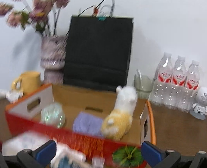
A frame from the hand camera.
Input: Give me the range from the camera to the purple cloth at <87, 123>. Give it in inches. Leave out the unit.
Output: 14.4
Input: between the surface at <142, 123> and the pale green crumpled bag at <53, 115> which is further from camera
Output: surface at <142, 123>
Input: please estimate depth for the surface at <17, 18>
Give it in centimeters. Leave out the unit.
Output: 47.8
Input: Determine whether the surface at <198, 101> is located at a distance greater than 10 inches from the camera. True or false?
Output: true
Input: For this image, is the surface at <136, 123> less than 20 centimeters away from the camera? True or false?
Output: false
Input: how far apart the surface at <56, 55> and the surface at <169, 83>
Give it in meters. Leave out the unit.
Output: 0.488
